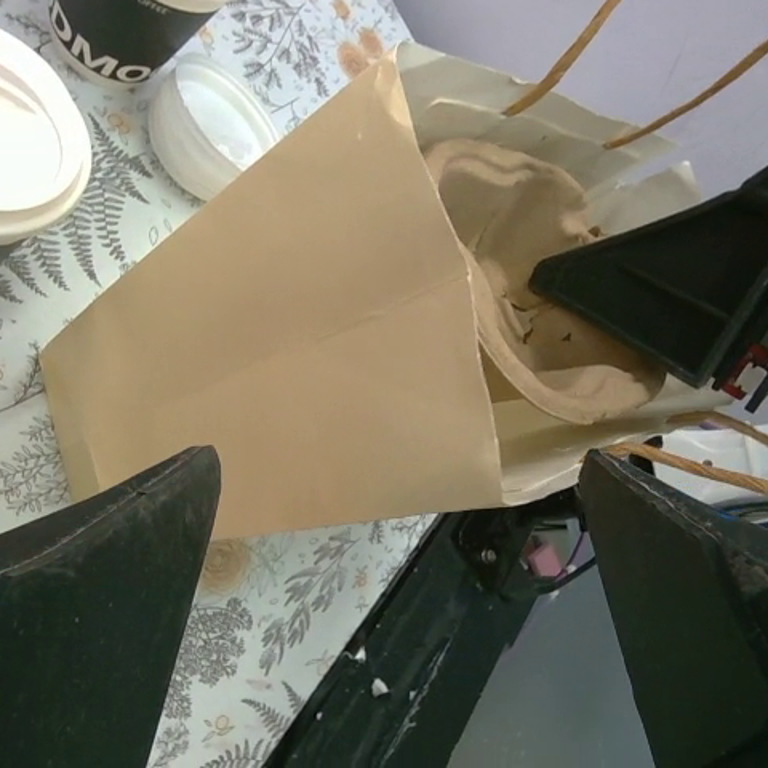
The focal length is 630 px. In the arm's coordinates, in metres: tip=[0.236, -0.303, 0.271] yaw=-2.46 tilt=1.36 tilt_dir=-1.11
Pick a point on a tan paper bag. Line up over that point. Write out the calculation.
Tan paper bag: at (296, 335)
Spot straight below the gripper: (58, 557)
Gap right in the picture ≈ -0.008 m (measured parallel to the ground, though from here the point appears right of the landing spot)
Gap up in the picture ≈ 0.045 m
Picture right, in the arm's axes = (cos(yaw), sin(yaw)) = (cos(-2.46), sin(-2.46)) = (-0.777, -0.630)
Picture up, in the arm's axes = (-sin(yaw), cos(yaw)) = (0.630, -0.777)
Move = gap right × picture right + gap up × picture up = -0.008 × (-0.777, -0.630) + 0.045 × (0.630, -0.777) = (0.035, -0.030) m
Target = tip + move = (0.236, -0.303) + (0.035, -0.030) = (0.271, -0.333) m
Length of the move = √(0.035² + (-0.030)²) = 0.046 m
Already lined up (within 0.02 m)? 0.046 ≥ 0.02, so no
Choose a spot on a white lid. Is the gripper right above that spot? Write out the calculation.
White lid: at (212, 128)
Spot straight below the gripper: (58, 557)
Gap right in the picture ≈ 0.026 m
Gap up in the picture ≈ 0.271 m
Picture right, in the arm's axes = (cos(yaw), sin(yaw)) = (cos(-2.46), sin(-2.46)) = (-0.777, -0.630)
Picture up, in the arm's axes = (-sin(yaw), cos(yaw)) = (0.630, -0.777)
Move = gap right × picture right + gap up × picture up = 0.026 × (-0.777, -0.630) + 0.271 × (0.630, -0.777) = (0.151, -0.227) m
Target = tip + move = (0.236, -0.303) + (0.151, -0.227) = (0.387, -0.530) m
Length of the move = √(0.151² + (-0.227)²) = 0.273 m
Lined up (within 0.02 m)? 0.273 ≥ 0.02, so no
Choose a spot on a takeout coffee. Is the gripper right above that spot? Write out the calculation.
Takeout coffee: at (116, 40)
Spot straight below the gripper: (58, 557)
Gap right in the picture ≈ -0.045 m (measured parallel to the ground, though from here the point appears right of the landing spot)
Gap up in the picture ≈ 0.272 m
Picture right, in the arm's axes = (cos(yaw), sin(yaw)) = (cos(-2.46), sin(-2.46)) = (-0.777, -0.630)
Picture up, in the arm's axes = (-sin(yaw), cos(yaw)) = (0.630, -0.777)
Move = gap right × picture right + gap up × picture up = -0.045 × (-0.777, -0.630) + 0.272 × (0.630, -0.777) = (0.206, -0.183) m
Target = tip + move = (0.236, -0.303) + (0.206, -0.183) = (0.442, -0.486) m
Length of the move = √(0.206² + (-0.183)²) = 0.276 m
Lined up (within 0.02 m)? 0.276 ≥ 0.02, so no
